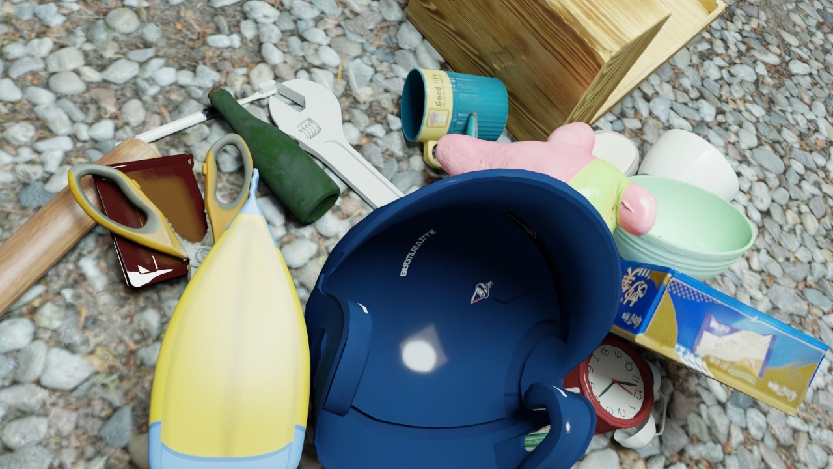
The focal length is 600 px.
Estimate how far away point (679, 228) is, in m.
0.618
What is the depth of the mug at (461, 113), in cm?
70.6
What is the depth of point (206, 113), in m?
0.633
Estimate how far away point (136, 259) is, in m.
0.541
